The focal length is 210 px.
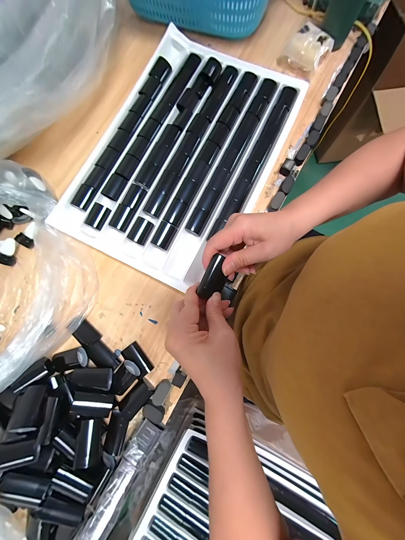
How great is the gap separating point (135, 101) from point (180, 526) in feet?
3.087

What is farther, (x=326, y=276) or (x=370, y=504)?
(x=326, y=276)

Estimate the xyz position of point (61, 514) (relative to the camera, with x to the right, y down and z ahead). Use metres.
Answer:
(-0.209, 0.364, 0.307)

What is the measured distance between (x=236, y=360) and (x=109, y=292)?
0.287 m

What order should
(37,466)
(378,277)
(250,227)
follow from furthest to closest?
(37,466) > (250,227) > (378,277)

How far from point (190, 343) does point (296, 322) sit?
0.105 meters

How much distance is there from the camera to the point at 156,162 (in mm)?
409

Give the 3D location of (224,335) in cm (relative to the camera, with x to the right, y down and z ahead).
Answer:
(2.2, 6.8, 21.4)

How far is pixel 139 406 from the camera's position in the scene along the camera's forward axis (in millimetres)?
340

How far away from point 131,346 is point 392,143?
492mm

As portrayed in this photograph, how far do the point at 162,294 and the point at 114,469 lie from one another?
0.934 feet

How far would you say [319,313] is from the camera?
186mm

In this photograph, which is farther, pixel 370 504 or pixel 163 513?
pixel 163 513

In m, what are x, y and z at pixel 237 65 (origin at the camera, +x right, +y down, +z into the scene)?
(0.077, -0.446, 0.449)

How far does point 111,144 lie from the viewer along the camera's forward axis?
1.381ft

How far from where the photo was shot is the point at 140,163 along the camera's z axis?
41.6 cm

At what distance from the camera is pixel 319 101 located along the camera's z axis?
445mm

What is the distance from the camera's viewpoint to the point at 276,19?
48.3 centimetres

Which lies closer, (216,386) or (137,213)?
(216,386)

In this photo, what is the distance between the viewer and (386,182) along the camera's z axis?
27.2 centimetres

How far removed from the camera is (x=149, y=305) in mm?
385

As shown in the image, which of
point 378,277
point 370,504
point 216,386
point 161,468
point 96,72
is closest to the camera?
point 370,504

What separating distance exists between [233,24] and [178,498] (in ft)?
3.504
